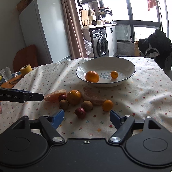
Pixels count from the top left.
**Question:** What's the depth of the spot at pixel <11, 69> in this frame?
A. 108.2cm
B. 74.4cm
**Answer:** A

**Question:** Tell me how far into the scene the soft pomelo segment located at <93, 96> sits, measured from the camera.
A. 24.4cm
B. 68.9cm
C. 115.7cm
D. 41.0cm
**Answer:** A

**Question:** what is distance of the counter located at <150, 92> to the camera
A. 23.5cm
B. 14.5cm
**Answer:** A

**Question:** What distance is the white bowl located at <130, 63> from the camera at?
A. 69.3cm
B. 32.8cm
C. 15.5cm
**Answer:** B

